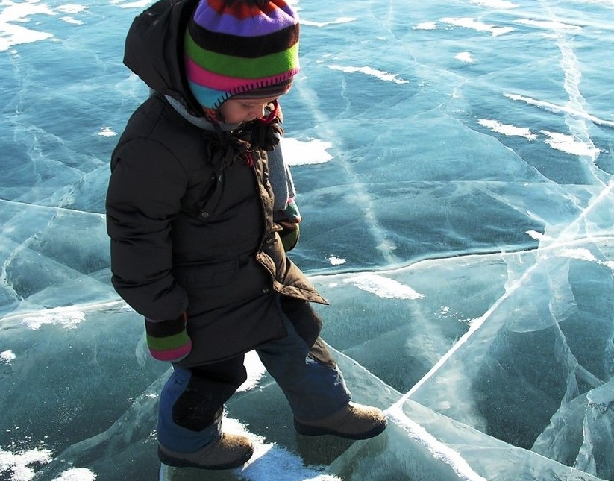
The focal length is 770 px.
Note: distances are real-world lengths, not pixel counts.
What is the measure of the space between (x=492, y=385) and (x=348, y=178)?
1.52m

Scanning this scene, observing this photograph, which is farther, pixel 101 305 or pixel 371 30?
pixel 371 30

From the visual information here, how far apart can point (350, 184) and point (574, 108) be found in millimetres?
1506

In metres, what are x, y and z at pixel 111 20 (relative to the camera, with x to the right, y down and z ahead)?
(-1.59, -1.79, 6.32)

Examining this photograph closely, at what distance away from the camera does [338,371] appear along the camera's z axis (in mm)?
1942

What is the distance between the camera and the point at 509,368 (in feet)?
7.27

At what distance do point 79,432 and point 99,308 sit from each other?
0.61 metres

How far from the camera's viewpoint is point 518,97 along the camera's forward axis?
4312 mm

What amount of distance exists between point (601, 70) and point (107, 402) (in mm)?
3740

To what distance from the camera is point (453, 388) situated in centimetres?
215

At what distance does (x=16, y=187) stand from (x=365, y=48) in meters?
2.70

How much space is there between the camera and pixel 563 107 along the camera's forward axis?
13.6 ft

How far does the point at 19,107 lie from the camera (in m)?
4.60

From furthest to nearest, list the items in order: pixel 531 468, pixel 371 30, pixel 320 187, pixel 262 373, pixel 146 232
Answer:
1. pixel 371 30
2. pixel 320 187
3. pixel 262 373
4. pixel 531 468
5. pixel 146 232

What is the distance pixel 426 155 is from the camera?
3.65 metres

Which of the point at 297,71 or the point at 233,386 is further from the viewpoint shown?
the point at 233,386

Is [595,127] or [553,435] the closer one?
[553,435]

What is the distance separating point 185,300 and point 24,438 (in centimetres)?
71

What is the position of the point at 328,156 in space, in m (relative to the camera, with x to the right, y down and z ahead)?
(0.10, -0.40, 3.70)

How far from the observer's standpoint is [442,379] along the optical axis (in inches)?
86.1

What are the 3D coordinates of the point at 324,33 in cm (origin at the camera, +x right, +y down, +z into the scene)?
(13, -152, 570)

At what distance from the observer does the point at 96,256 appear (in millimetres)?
2946

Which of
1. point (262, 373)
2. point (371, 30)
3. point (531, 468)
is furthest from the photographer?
point (371, 30)
